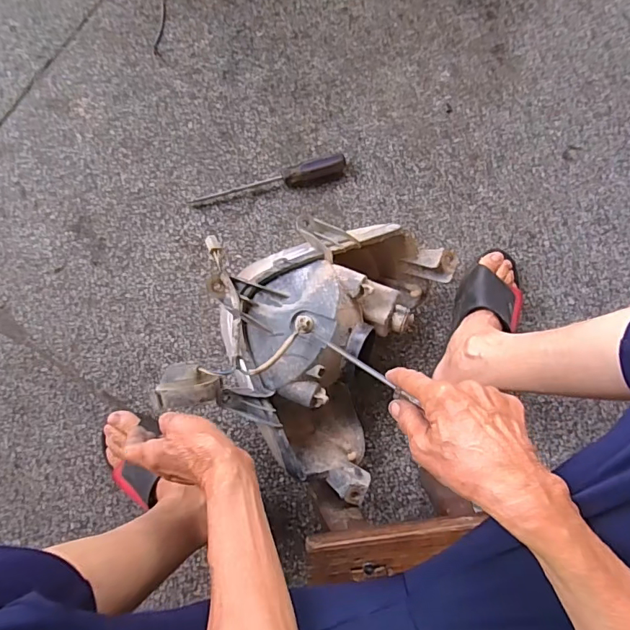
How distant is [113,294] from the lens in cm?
64.7

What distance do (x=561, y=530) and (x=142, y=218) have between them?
1.994 feet

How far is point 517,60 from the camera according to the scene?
0.735m

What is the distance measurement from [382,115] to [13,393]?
0.655 meters

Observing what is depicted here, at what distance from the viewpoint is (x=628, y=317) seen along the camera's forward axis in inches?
15.36

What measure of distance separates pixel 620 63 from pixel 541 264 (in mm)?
362

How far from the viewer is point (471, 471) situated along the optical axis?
30.9 centimetres

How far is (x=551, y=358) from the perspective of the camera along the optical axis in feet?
1.495

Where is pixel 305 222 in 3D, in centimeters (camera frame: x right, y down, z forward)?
(-1.1, -11.1, 55.9)

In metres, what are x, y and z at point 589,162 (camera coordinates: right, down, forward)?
(0.429, -0.238, 0.730)

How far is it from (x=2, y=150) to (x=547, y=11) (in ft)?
2.817

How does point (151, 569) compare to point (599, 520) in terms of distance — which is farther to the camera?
point (151, 569)

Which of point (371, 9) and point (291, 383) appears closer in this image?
point (291, 383)

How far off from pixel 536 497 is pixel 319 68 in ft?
2.145

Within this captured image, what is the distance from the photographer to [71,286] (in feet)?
2.110

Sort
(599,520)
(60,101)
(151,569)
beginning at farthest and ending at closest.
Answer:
(60,101)
(151,569)
(599,520)

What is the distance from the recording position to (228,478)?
1.244 feet

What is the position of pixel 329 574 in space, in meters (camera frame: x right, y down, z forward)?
(0.015, 0.255, 0.458)

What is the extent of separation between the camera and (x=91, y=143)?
26.31 inches

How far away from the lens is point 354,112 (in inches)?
27.74

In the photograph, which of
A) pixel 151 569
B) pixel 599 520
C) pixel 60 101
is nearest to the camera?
pixel 599 520

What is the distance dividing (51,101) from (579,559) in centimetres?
80.6

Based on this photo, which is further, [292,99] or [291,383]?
[292,99]
